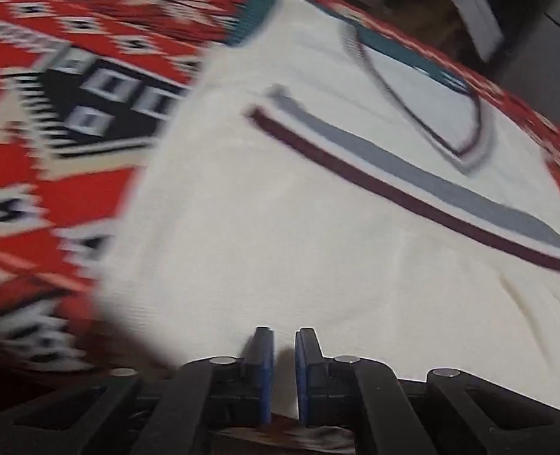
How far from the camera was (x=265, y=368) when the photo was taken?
11.2cm

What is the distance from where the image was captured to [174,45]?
12.20 inches

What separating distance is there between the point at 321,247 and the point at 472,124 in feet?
1.023

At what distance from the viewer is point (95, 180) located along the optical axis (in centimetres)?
20.1

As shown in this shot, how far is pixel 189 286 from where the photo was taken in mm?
173

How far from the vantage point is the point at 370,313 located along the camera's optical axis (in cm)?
20.4

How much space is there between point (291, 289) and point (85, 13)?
0.262 meters

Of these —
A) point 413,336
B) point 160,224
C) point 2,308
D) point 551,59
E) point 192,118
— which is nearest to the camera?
point 2,308

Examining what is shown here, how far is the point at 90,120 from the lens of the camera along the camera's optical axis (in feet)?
0.739

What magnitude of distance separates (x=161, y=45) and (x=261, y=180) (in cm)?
15.2

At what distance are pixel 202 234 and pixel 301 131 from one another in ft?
0.362

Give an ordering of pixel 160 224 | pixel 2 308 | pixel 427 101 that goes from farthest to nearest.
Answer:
pixel 427 101 → pixel 160 224 → pixel 2 308

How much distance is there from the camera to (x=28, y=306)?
0.153 m

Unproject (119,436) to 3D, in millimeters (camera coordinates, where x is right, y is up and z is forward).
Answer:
(-31, -39, 76)

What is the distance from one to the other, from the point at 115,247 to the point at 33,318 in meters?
0.043

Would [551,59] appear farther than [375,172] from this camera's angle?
Yes

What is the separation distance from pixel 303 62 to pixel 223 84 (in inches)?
4.45

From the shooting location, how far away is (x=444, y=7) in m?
1.540

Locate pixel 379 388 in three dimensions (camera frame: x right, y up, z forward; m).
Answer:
(0.021, -0.034, 0.090)

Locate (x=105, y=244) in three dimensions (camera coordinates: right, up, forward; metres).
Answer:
(-0.073, -0.007, 0.182)

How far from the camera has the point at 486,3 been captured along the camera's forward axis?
1.471 metres

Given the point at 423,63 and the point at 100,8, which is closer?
the point at 100,8

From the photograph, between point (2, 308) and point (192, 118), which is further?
point (192, 118)
